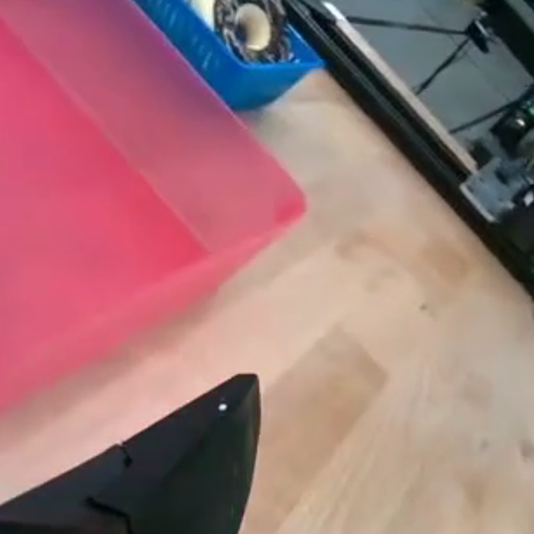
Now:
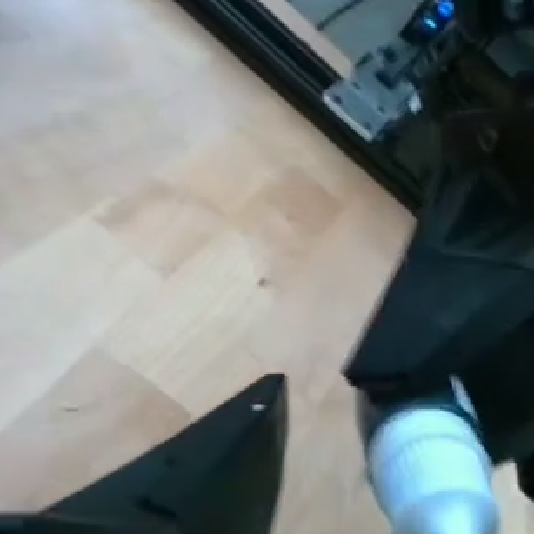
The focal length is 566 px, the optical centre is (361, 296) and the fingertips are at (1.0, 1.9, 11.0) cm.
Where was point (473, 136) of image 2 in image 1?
out of view
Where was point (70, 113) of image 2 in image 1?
[313, 182]
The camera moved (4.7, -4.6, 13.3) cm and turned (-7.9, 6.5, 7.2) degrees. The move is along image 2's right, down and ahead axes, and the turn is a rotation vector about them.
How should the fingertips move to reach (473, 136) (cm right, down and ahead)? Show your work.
Match in image 1: out of view, so can't triangulate
Estimated depth ≈ 13.1 cm
Right of the camera = (x - centre x) · depth / focal length = (473 - 361) · 13.1 / 566 = 2.6 cm
Down from the camera = (y - centre y) · depth / focal length = (136 - 296) · 13.1 / 566 = -3.7 cm
From the fingertips = (right, down, depth) - fingertips = (2.6, -3.7, 13.1) - (1.0, 1.9, 11.0) = (1.6, -5.6, 2.1) cm
Would closing now pinch that exact spot? no
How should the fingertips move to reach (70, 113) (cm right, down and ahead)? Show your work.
Match in image 1: (313, 182)
Lens distortion: small
Without the rotation = (313, 182) rotated by (7.9, -6.5, -7.2) degrees = (224, 107)
Disparity in x = 224 - 70 = 154 px
Pixels from centre = 224 - 361 = -137 px
Depth = (focal length · move right - pixels from centre · move ahead) / disparity = (566 · 4.7 - (-137) · 13.3) / 154 = (2660.2 - (-1822.1)) / 154 = 4482.3 / 154 = 29.1 cm
Right of the camera ≈ -15.1 cm
Down from the camera ≈ -9.5 cm
From the fingertips = (right, down, depth) - fingertips = (-15.1, -9.5, 29.1) - (1.0, 1.9, 11.0) = (-16.1, -11.4, 18.1) cm
Would closing now pinch that exact spot? no
